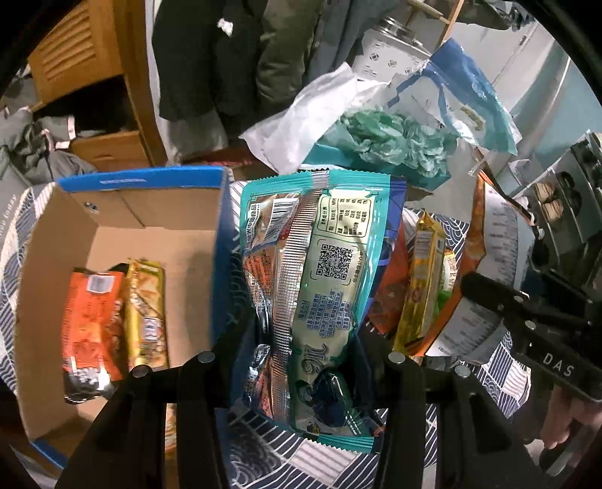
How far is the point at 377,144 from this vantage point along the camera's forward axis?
0.319m

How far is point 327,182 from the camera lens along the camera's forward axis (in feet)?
0.341

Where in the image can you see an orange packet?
(90,324)

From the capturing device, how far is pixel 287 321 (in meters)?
0.098

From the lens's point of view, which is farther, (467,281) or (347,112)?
(347,112)

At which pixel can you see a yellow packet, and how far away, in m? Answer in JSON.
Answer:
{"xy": [421, 286], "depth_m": 0.231}

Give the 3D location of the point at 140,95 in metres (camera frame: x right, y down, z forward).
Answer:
(-0.415, -0.411, 0.385)

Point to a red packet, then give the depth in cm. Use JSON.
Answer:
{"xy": [388, 301], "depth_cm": 25.2}

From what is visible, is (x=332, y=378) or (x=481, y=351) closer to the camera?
(x=332, y=378)

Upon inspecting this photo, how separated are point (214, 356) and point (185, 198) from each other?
0.173m

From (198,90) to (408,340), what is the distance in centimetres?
50.9

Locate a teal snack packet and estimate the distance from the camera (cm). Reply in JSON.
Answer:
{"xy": [320, 286], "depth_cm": 9.4}

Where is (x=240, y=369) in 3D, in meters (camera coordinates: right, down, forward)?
(-0.022, 0.044, 0.078)

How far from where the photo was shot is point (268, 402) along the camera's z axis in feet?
0.330

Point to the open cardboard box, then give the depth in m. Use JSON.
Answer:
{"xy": [124, 214], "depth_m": 0.215}

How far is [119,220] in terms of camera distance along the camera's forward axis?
22.6 cm

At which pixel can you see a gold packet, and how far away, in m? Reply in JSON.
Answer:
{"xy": [145, 312], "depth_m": 0.185}

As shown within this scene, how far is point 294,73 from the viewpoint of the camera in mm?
301

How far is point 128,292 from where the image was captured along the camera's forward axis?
0.597 feet

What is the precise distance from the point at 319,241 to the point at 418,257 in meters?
0.196

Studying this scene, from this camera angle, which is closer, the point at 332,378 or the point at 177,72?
the point at 332,378

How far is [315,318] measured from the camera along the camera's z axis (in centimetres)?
9.4

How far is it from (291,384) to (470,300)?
12.5 cm
